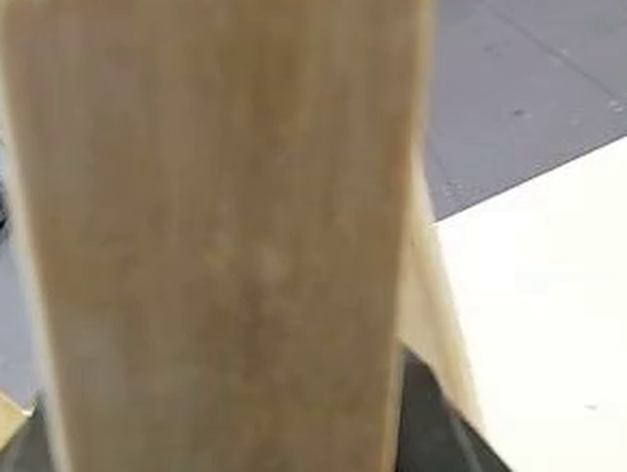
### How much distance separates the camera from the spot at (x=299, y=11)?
about 4.6 cm

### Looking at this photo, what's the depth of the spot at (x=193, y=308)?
about 5.2 cm

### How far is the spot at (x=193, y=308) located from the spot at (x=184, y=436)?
about 1.1 cm

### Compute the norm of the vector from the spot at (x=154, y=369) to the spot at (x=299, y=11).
about 3.0 cm

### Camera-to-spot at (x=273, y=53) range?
about 4.7 cm

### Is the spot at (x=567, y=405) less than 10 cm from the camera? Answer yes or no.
no

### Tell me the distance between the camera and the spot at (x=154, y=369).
about 5.3 cm

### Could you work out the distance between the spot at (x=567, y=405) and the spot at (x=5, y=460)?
about 29.9 cm

